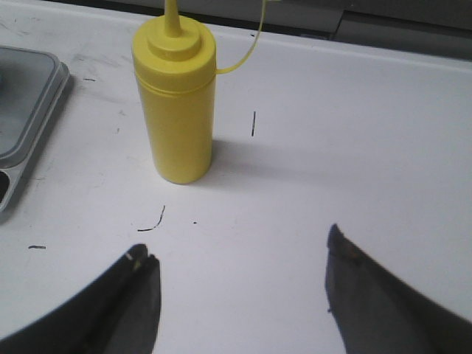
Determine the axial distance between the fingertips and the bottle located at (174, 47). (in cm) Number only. 16.3
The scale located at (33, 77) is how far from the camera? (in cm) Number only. 39.4
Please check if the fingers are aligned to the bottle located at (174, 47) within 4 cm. No
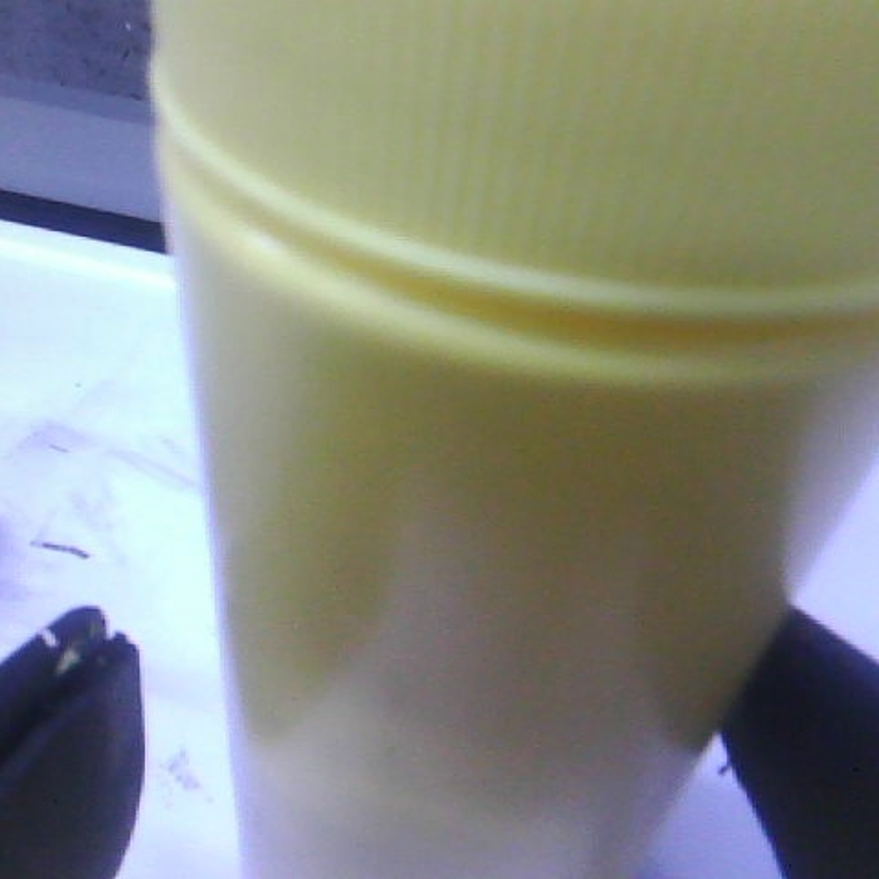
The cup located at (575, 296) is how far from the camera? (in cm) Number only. 7.4
